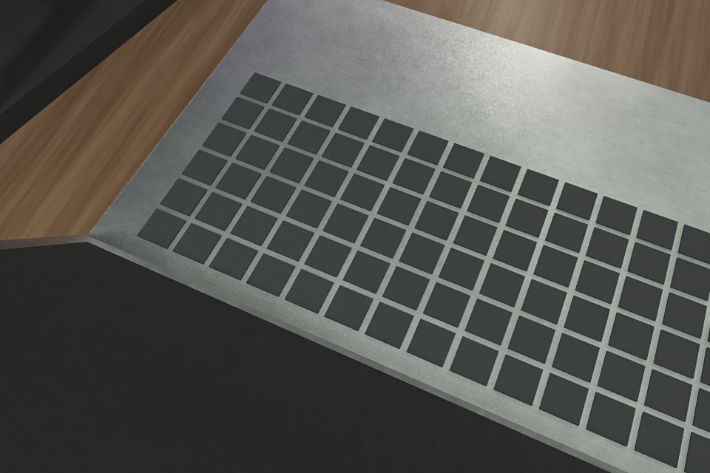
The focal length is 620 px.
(1) Which one is farther, camera-wise: the laptop located at x=379, y=269 or point x=646, y=461?
a: point x=646, y=461 b: the laptop located at x=379, y=269
Solution: b
(2) What's the range from the camera to point x=663, y=253?
a: 18.4 centimetres b: 28.1 centimetres
Solution: b
(3) What distance separates point x=15, y=9 from the camera?
a: 35.3 centimetres b: 8.5 centimetres c: 17.3 centimetres
Solution: a
(4) whether point x=528, y=245 is farther from the viewer than point x=137, y=286
a: Yes b: No
Solution: a
(5) camera to point x=102, y=68 distance pls
a: 16.3 centimetres b: 75.7 centimetres c: 162.9 centimetres d: 35.2 centimetres
Solution: d
(6) Estimate the camera's range to point x=348, y=219.
a: 16.9 centimetres b: 28.8 centimetres c: 9.9 centimetres d: 49.2 centimetres
Solution: b
(7) If I drew a straight line from the laptop located at x=379, y=269 to point x=348, y=219, how long would it be?
a: 2.9 centimetres b: 1.5 centimetres
Solution: a
(8) What's the distance between point x=102, y=68 and point x=137, y=286?
a: 17.1 centimetres b: 35.4 centimetres c: 73.4 centimetres d: 8.2 centimetres
Solution: a
